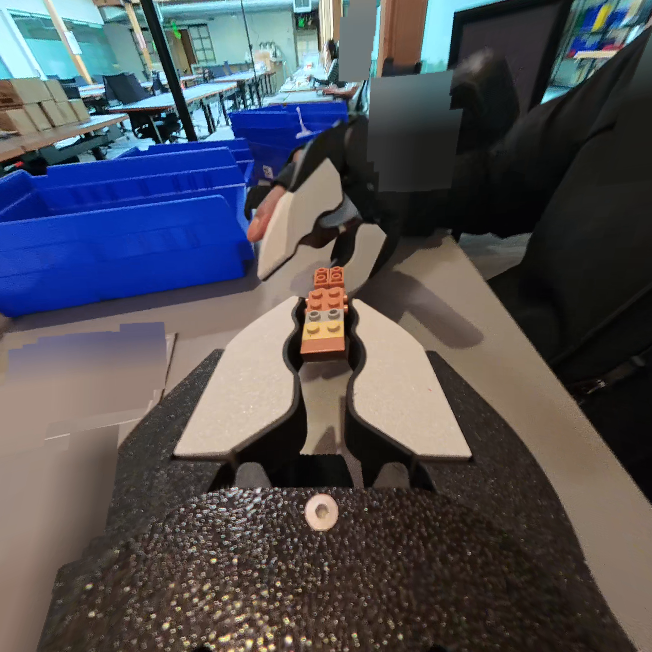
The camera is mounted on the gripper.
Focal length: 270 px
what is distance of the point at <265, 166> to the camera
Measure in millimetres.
around 780 millimetres

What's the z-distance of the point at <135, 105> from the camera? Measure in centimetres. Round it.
around 329 centimetres

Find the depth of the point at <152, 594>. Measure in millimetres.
around 40 millimetres

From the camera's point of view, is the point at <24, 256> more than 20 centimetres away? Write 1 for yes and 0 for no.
1

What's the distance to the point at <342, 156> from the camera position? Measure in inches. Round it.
around 8 inches

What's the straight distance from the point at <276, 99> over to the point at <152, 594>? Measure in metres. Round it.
around 4.64 metres

